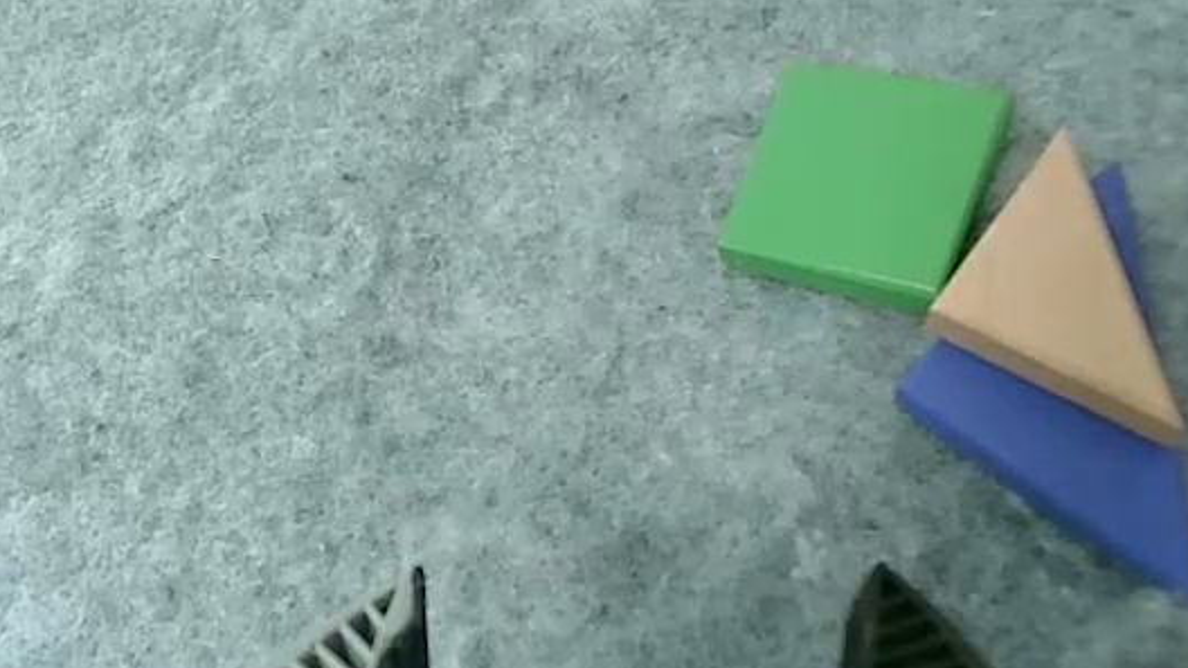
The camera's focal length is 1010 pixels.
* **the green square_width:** 0.035 m
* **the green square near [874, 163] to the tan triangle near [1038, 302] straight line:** 0.036 m
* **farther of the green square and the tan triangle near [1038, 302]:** the green square
